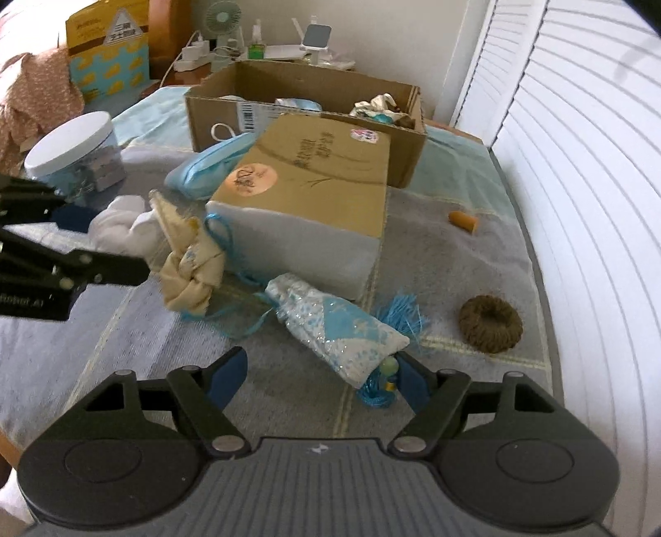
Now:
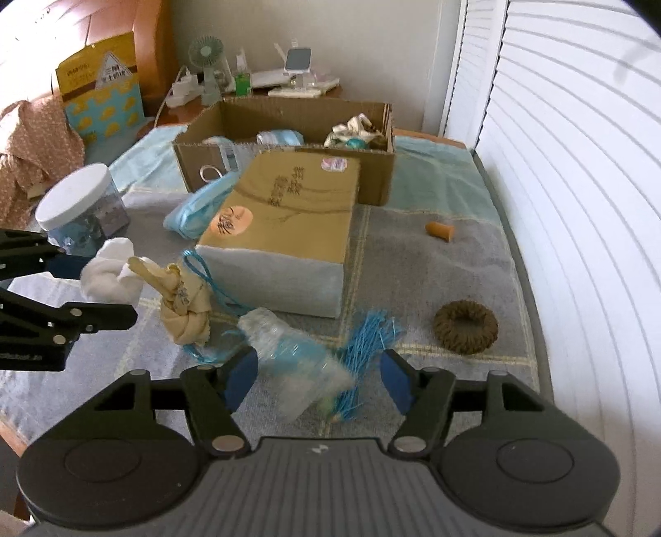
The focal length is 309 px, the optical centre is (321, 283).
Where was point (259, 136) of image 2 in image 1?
[279, 101]
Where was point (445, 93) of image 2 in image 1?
[459, 91]
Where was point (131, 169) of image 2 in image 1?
[134, 125]
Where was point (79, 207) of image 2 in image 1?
[75, 153]
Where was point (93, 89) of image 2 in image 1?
[100, 45]
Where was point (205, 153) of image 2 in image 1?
[221, 108]
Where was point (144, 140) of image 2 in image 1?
[150, 97]
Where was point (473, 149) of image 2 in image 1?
[490, 147]
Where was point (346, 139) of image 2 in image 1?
[373, 114]
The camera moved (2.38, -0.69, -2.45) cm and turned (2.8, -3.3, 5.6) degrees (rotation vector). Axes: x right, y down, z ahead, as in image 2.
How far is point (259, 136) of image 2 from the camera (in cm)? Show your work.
Same point in image 1: (279, 101)
Lens distortion: too large to triangulate
Depth by eye ≈ 31.7 cm
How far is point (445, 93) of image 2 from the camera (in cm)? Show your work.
Same point in image 1: (459, 91)
Lens distortion: too large to triangulate
Depth by eye ≈ 75.9 cm
